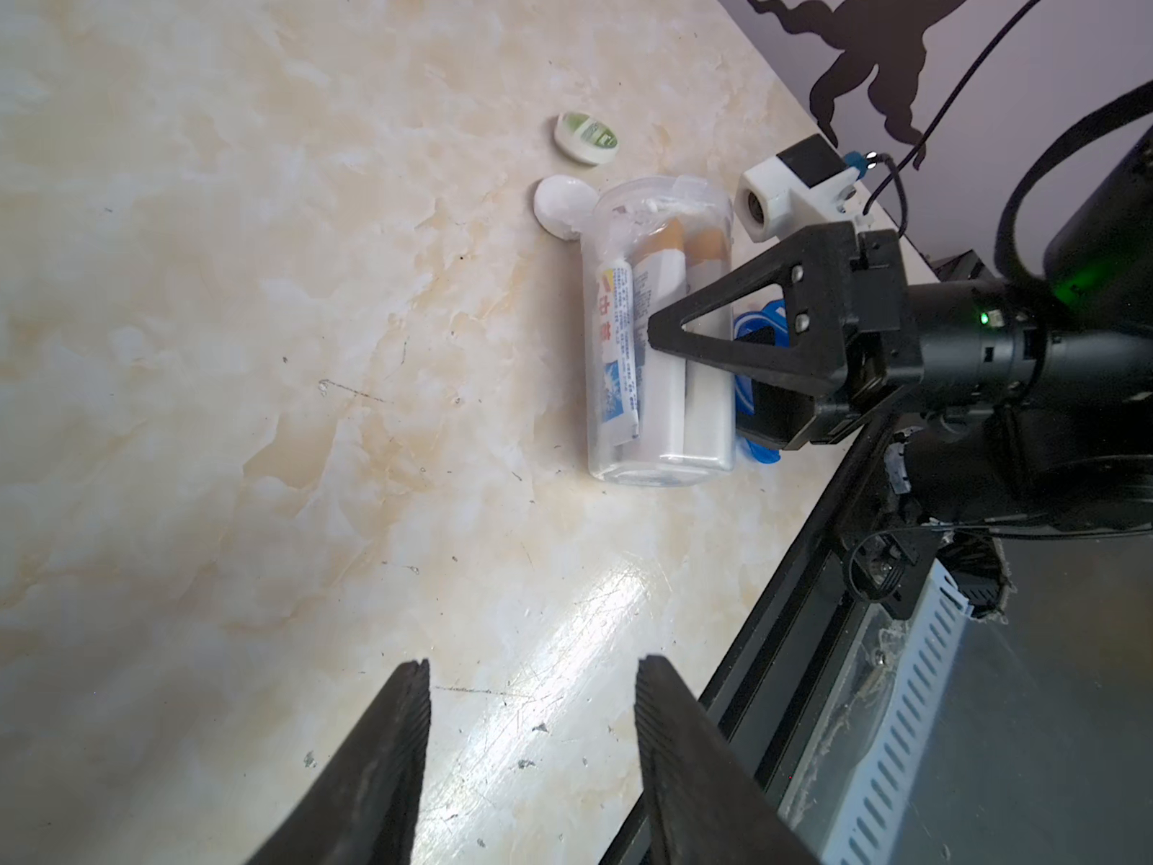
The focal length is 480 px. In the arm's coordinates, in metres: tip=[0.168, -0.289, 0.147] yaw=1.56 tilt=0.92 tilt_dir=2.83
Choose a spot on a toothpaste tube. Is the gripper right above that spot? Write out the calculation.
Toothpaste tube: at (615, 337)
Where the gripper would land: (418, 656)
Error right in the image: about 0.076 m
Error up in the image: about 0.134 m
Image right, in the arm's axes = (cos(yaw), sin(yaw)) = (cos(1.56), sin(1.56)) = (0.011, 1.000)
Image up, in the arm's axes = (-sin(yaw), cos(yaw)) = (-1.000, 0.011)
Move = error right * image right + error up * image up = 0.076 * (0.011, 1.000) + 0.134 * (-1.000, 0.011) = (-0.133, 0.077) m
Target = tip + move = (0.168, -0.289) + (-0.133, 0.077) = (0.035, -0.212) m
Length of the move = sqrt((-0.133)^2 + 0.077^2) = 0.154 m
Lined up (within 0.02 m)? 0.154 >= 0.02, so no
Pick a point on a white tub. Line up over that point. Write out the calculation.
White tub: at (562, 206)
Where the gripper would land: (418, 656)
Error right in the image: about 0.069 m
Error up in the image: about 0.247 m
Image right, in the arm's axes = (cos(yaw), sin(yaw)) = (cos(1.56), sin(1.56)) = (0.011, 1.000)
Image up, in the arm's axes = (-sin(yaw), cos(yaw)) = (-1.000, 0.011)
Move = error right * image right + error up * image up = 0.069 * (0.011, 1.000) + 0.247 * (-1.000, 0.011) = (-0.246, 0.072) m
Target = tip + move = (0.168, -0.289) + (-0.246, 0.072) = (-0.078, -0.217) m
Length of the move = sqrt((-0.246)^2 + 0.072^2) = 0.256 m
Lined up before moving (within 0.02 m)? 0.256 >= 0.02, so no
